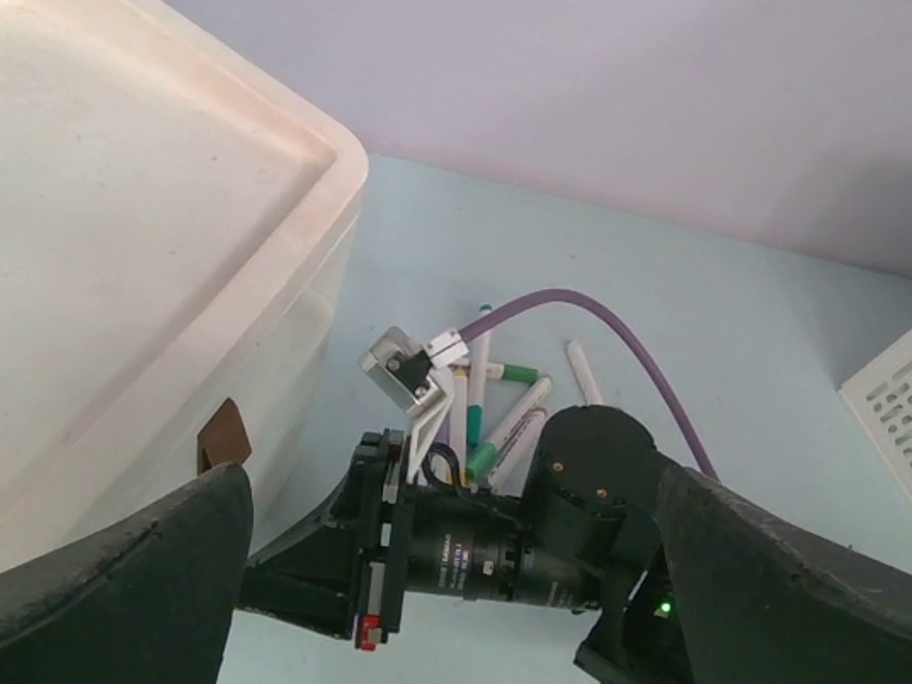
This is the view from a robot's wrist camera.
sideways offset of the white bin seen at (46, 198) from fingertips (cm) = 15 to the left
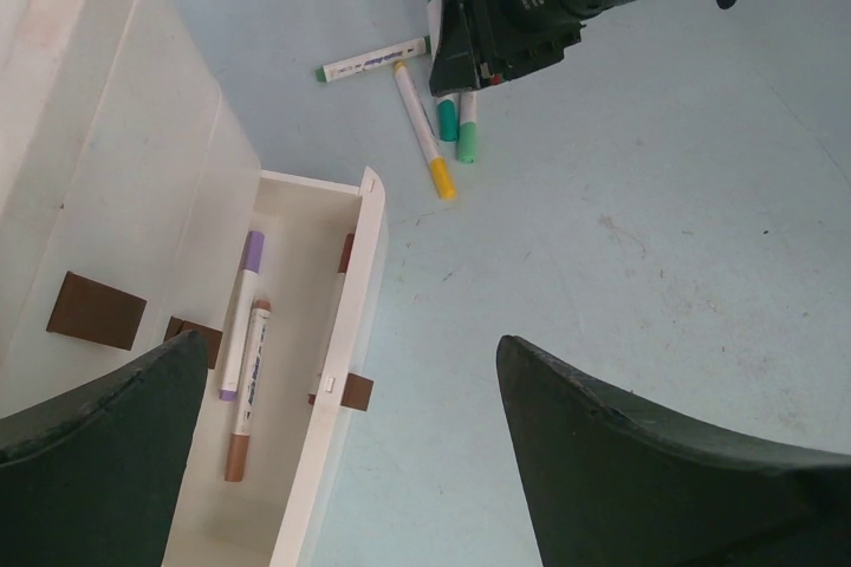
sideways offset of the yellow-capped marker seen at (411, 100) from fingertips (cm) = 5 to the right
